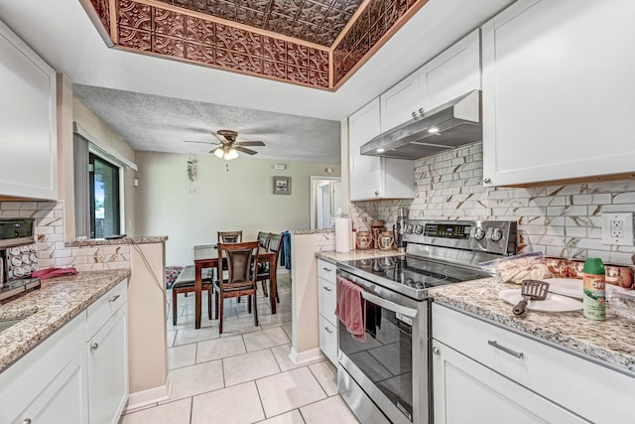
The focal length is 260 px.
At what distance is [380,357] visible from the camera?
1426 millimetres

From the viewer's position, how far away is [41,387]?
2.74 ft

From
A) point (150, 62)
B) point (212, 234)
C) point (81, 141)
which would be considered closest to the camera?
point (150, 62)

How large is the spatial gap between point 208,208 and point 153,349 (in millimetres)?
3363

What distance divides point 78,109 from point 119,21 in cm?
180

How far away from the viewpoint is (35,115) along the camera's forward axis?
1401 millimetres

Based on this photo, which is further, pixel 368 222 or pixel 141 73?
pixel 368 222

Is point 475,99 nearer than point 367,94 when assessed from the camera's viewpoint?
Yes

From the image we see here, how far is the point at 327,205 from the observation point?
6422mm

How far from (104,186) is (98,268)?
2.39 metres

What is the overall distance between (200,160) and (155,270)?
3.45 m

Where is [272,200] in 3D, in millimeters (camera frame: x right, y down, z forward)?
(-907, -239, 5289)

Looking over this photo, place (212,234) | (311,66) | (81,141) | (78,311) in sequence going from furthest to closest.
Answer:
(212,234), (81,141), (311,66), (78,311)

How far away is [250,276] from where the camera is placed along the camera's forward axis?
2.97 meters

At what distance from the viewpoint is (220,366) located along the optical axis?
2156 millimetres

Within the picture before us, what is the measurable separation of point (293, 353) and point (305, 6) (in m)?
2.50

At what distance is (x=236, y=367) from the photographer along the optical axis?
214 centimetres

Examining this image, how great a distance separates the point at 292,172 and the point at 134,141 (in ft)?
8.82

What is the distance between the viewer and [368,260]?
1.88 m

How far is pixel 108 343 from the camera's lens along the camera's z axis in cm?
140

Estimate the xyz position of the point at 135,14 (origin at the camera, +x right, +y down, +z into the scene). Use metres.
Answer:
(-0.97, -1.05, 1.40)

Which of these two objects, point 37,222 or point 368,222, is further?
point 368,222

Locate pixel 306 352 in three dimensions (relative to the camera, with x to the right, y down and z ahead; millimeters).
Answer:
(-97, 1186, 2230)
